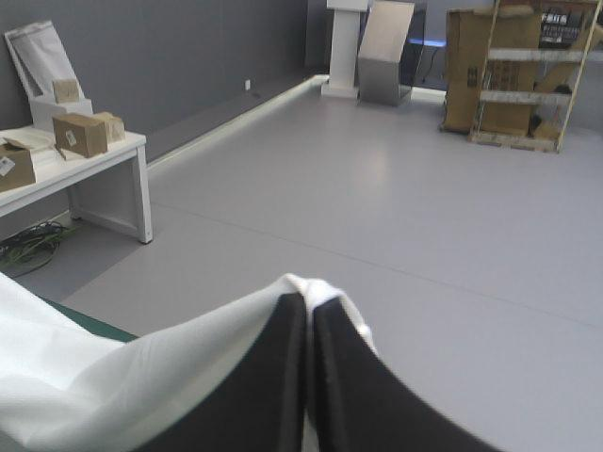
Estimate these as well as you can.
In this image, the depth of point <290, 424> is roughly 3 inches.
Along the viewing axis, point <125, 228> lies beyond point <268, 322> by 102 inches.
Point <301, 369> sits 4 inches from the camera.
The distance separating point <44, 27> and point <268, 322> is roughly 116 inches.
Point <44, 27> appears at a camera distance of 99 inches.
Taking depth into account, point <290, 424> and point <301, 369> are 1 inch apart.
